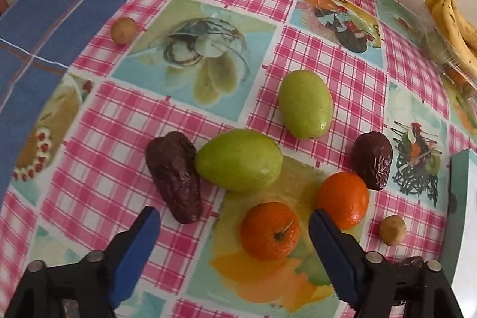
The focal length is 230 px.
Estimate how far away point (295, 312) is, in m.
0.126
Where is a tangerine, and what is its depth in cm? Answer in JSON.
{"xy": [269, 232], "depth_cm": 11.8}
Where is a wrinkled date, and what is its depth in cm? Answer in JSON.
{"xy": [171, 154], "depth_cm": 12.2}
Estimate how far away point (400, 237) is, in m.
0.131
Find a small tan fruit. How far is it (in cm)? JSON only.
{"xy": [394, 230], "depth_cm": 13.4}
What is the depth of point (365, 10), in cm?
24.4
